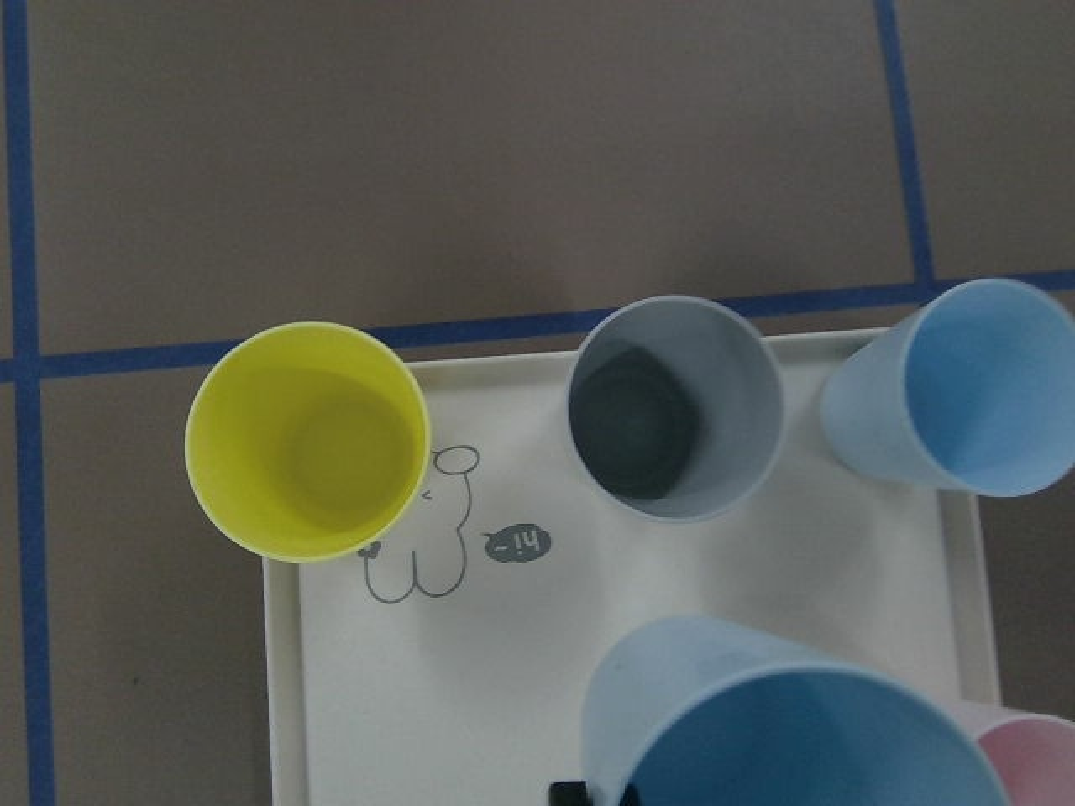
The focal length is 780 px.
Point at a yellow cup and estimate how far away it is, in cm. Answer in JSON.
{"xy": [308, 423], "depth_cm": 32.5}
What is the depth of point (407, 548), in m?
0.329
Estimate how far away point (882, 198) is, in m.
0.372
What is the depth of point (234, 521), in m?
0.251
